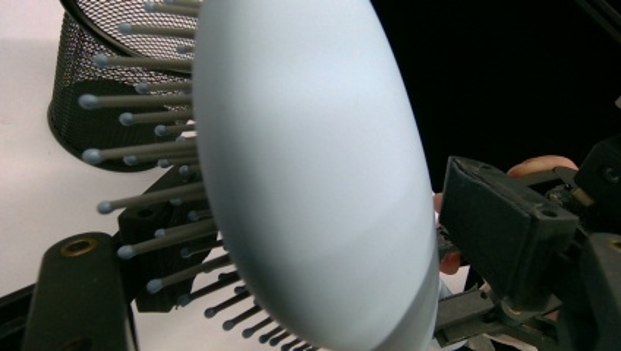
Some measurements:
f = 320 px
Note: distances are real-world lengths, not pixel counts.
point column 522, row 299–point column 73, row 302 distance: 0.093 meters
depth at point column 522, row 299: 0.074 meters
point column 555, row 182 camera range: 0.162 meters
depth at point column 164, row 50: 0.206 meters
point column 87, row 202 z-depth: 0.194 meters
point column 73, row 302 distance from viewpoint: 0.054 meters
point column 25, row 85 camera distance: 0.212 meters
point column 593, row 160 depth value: 0.142 meters
